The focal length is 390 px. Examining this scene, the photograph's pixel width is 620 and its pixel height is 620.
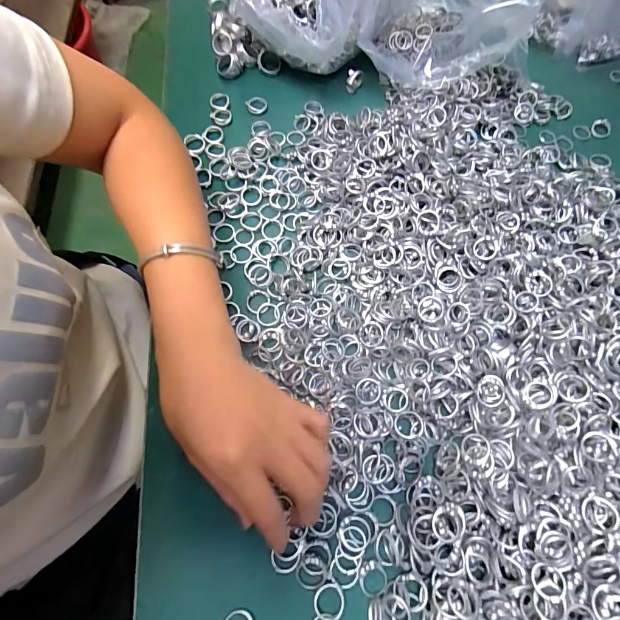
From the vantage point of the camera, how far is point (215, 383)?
246 millimetres

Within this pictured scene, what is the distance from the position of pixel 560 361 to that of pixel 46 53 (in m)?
0.409

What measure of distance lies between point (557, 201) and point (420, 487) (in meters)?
0.280

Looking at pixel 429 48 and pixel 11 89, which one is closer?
pixel 11 89

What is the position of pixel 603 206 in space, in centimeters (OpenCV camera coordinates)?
(28.4, -10.0, 34.7)

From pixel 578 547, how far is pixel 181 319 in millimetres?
293

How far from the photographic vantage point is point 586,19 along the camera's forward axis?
1.363 ft

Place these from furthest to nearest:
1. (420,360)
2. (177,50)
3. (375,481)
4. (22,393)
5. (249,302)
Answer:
(177,50)
(249,302)
(420,360)
(375,481)
(22,393)

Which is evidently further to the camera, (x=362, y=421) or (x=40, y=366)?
(x=362, y=421)

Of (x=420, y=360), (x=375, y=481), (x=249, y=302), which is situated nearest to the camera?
(x=375, y=481)

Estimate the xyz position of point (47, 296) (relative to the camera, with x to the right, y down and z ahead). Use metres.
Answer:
(-0.145, -0.008, 0.228)

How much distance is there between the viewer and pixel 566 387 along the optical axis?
27.7 cm

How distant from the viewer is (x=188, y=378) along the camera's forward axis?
0.247 meters

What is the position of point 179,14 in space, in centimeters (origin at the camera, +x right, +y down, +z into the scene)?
(-22.7, -52.1, 68.3)

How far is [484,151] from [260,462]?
1.170 ft

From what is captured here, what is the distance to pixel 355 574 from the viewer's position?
0.268 metres

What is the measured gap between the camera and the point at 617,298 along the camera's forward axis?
297 mm

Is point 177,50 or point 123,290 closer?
point 123,290

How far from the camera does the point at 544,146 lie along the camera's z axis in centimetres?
38.9

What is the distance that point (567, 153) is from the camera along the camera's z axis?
0.392 metres

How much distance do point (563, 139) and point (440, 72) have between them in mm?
157

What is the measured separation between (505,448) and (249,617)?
0.206 metres

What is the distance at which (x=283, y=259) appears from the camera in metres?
0.359
